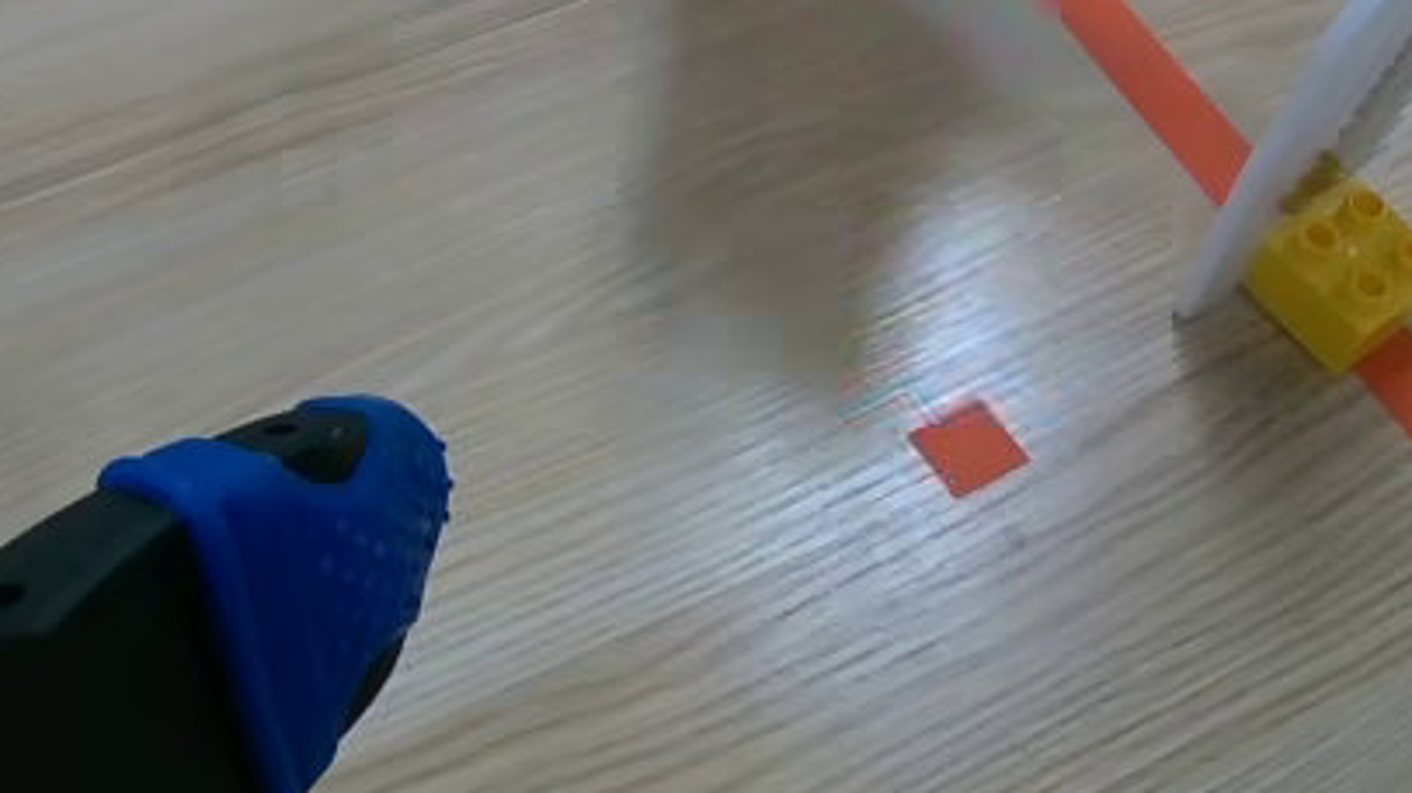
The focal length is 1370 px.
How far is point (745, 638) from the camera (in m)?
0.283
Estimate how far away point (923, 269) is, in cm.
33.1
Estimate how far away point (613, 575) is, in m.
0.289
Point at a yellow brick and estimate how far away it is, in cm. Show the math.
Pixel: (1344, 269)
Edges: (1288, 327), (1399, 216)
Apparent span = sqrt((1399 - 1288)^2 + (327 - 216)^2) = 157 px
Real span ≈ 3.5 cm
Distance = focal length * real span / apparent span = 1370 * 3.5 / 157 = 30.5 cm
